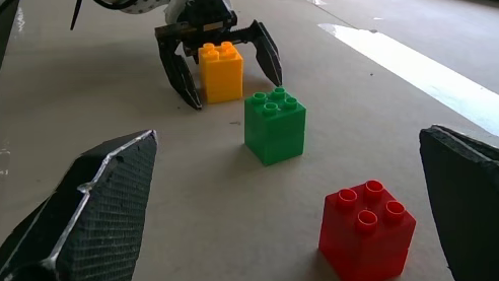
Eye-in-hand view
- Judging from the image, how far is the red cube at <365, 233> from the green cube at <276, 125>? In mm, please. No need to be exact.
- About 102 millimeters
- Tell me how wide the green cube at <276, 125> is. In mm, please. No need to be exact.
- About 43 millimeters
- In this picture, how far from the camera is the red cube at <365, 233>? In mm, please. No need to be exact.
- About 178 millimeters
